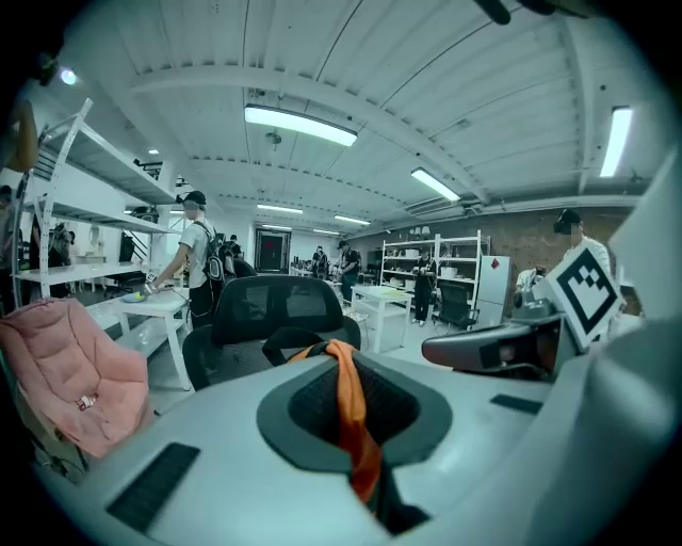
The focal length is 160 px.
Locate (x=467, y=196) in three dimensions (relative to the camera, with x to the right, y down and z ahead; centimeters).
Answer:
(280.0, -168.1, 296.8)

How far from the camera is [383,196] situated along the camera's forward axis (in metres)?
3.860

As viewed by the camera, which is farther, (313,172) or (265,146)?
(313,172)

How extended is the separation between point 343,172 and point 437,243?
2.666 m

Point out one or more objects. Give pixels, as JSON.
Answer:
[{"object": "bag", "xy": [352, 417]}]

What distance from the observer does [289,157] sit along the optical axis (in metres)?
2.483

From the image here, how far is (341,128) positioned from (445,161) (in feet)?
5.445

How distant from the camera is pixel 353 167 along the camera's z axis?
9.118 ft

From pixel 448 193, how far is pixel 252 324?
131.32 inches

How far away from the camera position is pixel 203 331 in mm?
329

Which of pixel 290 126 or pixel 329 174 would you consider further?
pixel 329 174

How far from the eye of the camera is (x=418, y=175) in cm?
211.0

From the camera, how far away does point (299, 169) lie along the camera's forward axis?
289.9 cm

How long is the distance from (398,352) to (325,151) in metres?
3.365

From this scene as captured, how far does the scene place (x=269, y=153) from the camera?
2.320 m

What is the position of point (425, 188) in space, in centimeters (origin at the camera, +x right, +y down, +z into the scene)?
(180.0, -182.2, 312.9)

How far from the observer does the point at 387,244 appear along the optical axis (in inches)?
181.06

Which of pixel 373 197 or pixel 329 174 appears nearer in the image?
pixel 329 174
